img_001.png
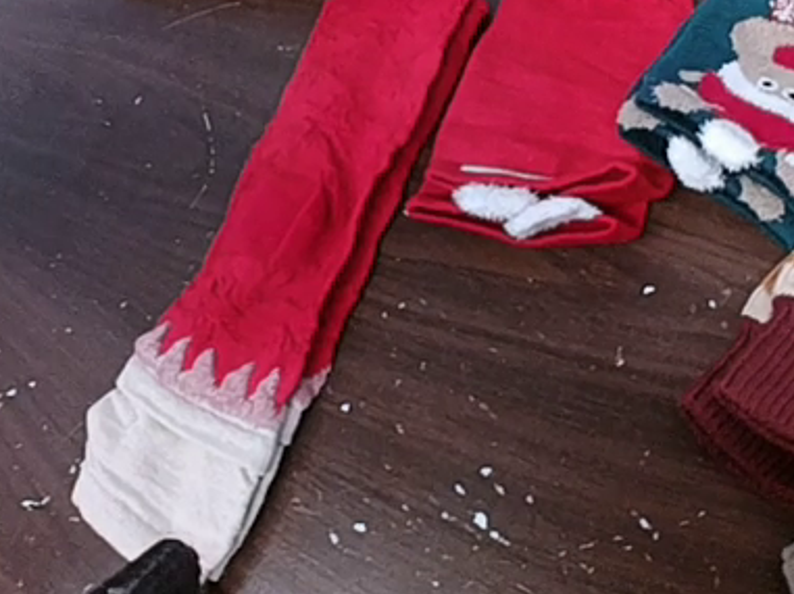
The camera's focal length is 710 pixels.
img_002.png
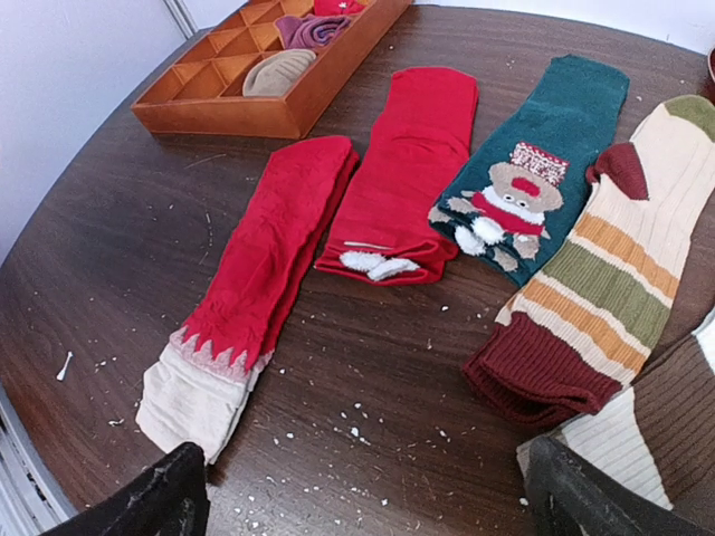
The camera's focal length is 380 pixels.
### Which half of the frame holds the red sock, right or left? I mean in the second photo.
Left.

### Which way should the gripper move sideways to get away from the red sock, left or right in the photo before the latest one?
Right.

